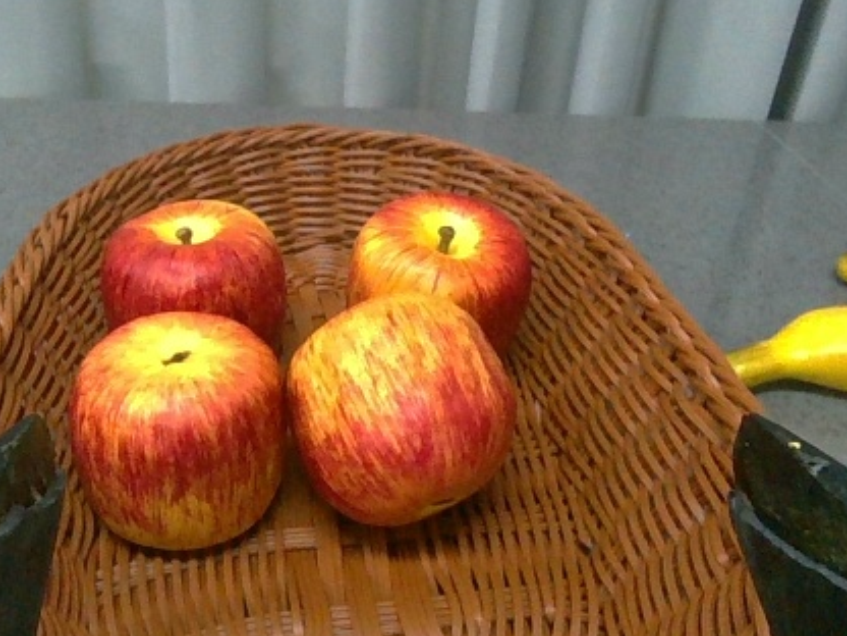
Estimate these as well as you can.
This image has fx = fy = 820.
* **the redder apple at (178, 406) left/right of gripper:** left
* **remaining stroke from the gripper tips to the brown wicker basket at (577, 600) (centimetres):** 8
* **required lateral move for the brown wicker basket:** right
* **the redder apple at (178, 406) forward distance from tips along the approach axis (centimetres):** 10
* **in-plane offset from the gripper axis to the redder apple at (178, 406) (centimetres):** 4 left / 8 down
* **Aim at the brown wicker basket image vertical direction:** down
